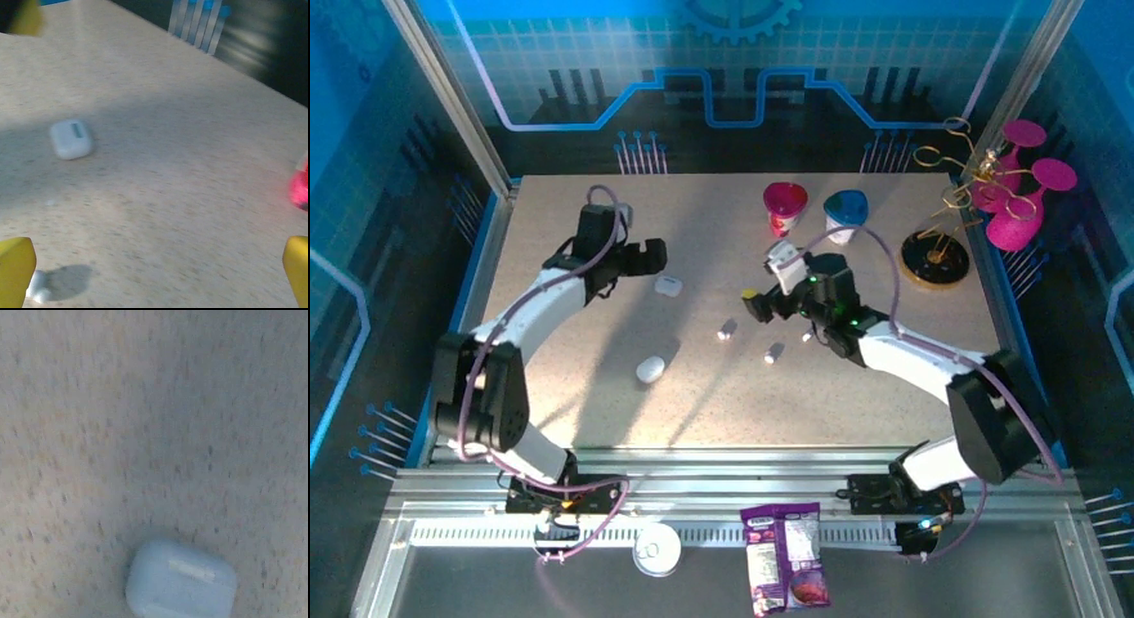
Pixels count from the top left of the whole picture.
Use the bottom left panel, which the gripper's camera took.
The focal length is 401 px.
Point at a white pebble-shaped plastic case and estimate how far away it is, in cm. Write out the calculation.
Position in the image: (181, 586)
Edges: (128, 571), (233, 603)
Size in the image = √((233 - 128)² + (603 - 571)²) = 110 px
Physical size ≈ 6.0 cm
Depth = focal length · physical size / size in the image = 401 · 6.0 / 110 = 21.9 cm
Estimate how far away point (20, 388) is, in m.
0.252
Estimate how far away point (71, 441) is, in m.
0.248
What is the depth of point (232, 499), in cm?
25.6
